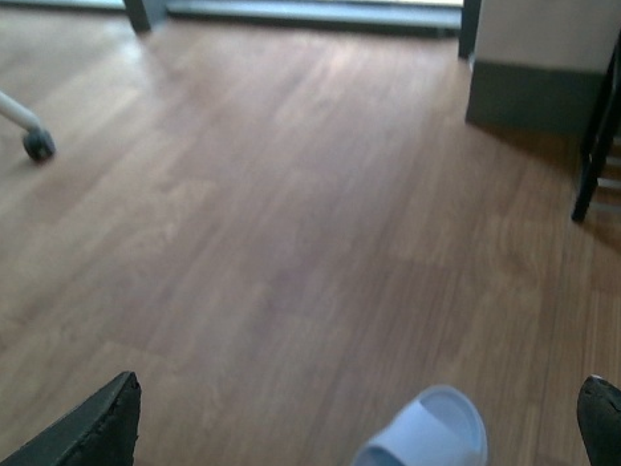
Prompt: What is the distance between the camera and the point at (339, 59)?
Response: 127.0 cm.

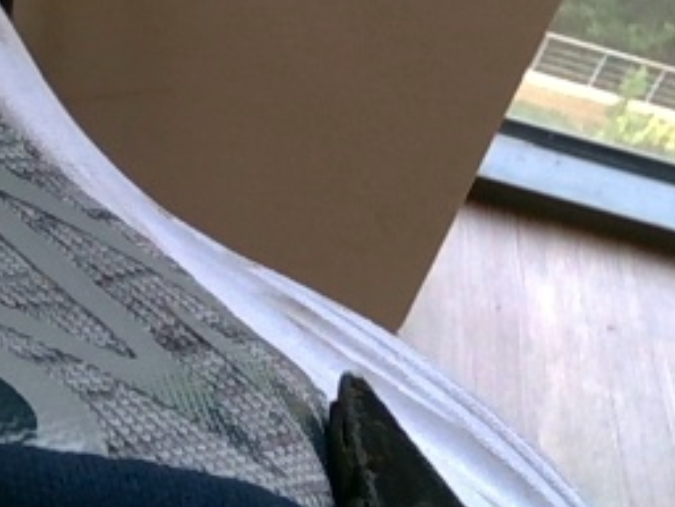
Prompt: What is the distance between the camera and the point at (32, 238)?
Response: 10.2 cm.

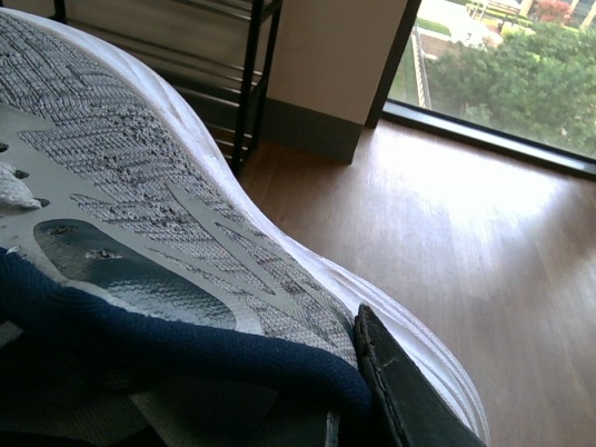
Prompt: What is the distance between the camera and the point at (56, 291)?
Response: 6.6 cm.

